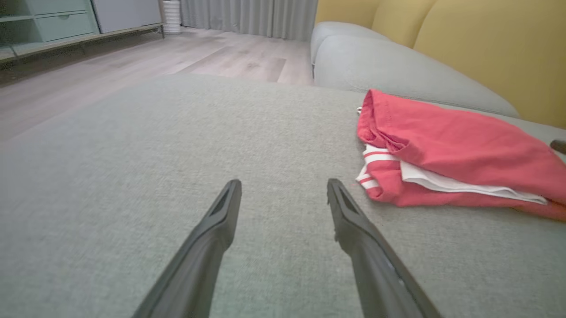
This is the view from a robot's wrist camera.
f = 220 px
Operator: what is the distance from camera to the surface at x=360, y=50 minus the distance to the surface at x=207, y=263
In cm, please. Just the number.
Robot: 81.8
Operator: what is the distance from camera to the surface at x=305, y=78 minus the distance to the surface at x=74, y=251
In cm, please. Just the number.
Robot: 155.5
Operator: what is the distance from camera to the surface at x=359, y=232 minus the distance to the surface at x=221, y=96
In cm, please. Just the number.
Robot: -24.8
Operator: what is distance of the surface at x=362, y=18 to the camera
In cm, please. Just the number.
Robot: 225.9
